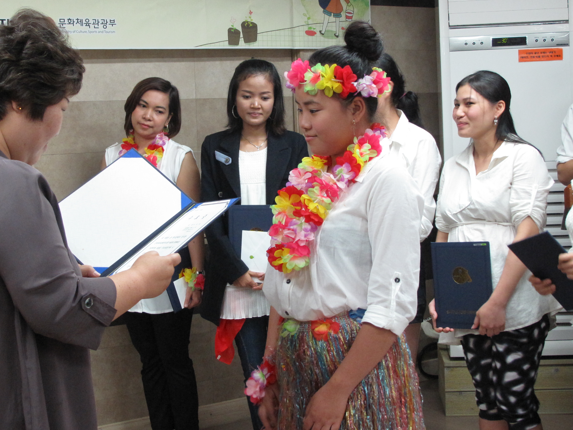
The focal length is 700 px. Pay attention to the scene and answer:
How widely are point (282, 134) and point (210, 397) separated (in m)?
1.53

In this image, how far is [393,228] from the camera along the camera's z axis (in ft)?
4.80

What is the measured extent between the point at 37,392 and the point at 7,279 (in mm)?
214

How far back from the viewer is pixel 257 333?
2948mm

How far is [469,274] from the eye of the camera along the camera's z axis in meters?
2.45

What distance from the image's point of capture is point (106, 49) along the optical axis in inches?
130

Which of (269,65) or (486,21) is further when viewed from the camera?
(486,21)

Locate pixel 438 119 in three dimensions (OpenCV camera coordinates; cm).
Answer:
(95, -60, 437)

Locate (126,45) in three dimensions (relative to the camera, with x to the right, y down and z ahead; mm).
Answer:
(-771, -820, 3307)

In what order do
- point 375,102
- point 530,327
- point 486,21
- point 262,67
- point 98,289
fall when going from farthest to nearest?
point 486,21 > point 262,67 > point 530,327 > point 375,102 > point 98,289

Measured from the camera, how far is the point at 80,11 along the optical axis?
3.19 metres

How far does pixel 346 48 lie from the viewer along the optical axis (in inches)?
63.4

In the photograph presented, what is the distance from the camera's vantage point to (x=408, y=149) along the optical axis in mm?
2661

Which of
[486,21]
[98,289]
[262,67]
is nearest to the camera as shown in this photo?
[98,289]

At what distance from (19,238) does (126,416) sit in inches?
101

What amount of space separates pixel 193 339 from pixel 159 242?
2.23 metres

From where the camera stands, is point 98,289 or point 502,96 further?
point 502,96

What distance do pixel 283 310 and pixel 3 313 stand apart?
68cm

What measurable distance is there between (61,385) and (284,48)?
2757mm

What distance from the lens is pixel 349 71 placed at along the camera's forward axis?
5.02 feet

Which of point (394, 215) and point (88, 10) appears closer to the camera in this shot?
point (394, 215)

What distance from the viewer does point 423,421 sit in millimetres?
1736

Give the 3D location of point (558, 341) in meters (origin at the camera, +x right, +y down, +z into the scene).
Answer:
(1.38, 0.64, 3.64)
